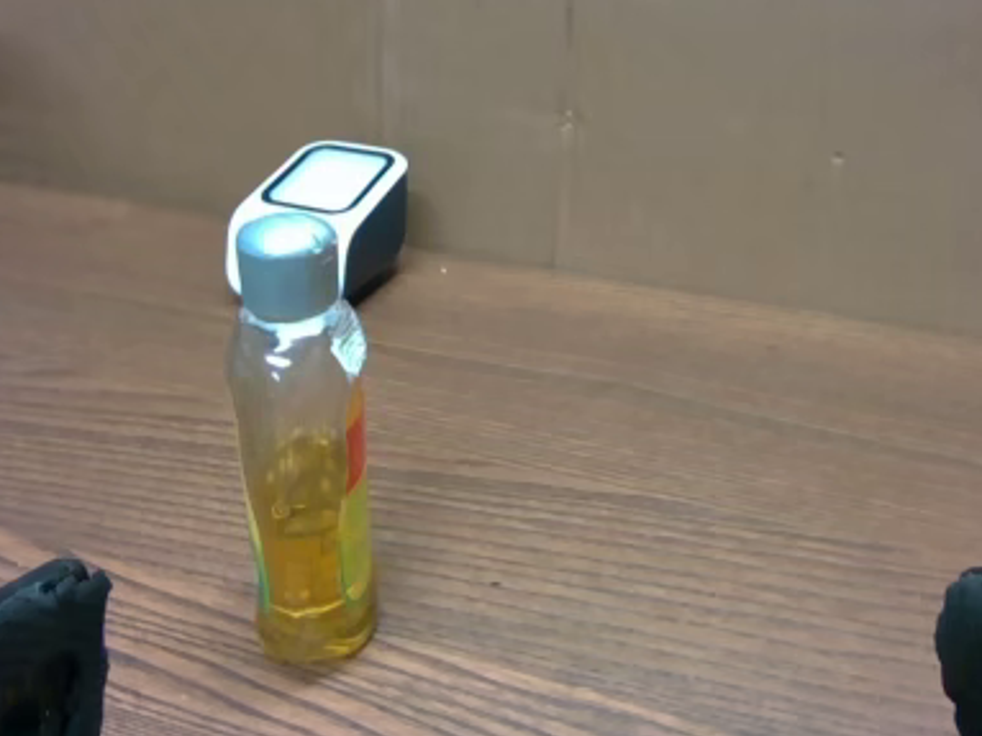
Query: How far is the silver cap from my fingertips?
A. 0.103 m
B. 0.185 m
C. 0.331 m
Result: B
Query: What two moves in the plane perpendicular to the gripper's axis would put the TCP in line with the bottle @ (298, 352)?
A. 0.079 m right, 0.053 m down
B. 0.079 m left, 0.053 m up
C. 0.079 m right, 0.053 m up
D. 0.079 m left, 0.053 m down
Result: D
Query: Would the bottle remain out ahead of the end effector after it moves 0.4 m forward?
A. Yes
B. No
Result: B
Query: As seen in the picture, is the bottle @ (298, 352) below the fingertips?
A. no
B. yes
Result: A
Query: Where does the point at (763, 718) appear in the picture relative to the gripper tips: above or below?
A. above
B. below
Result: B
